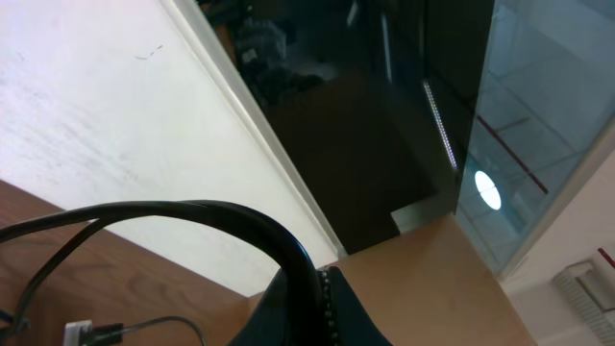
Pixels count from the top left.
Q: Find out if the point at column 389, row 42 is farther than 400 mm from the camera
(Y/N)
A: Y
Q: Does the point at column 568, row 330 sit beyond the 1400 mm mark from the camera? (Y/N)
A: Y
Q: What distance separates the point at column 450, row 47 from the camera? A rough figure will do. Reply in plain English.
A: Maybe 836 mm.
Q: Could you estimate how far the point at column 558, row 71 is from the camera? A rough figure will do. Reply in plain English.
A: That's 920 mm.
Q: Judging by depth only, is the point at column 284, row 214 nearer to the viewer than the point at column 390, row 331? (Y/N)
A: Y
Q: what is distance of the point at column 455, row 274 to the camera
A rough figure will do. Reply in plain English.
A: I'd estimate 933 mm.
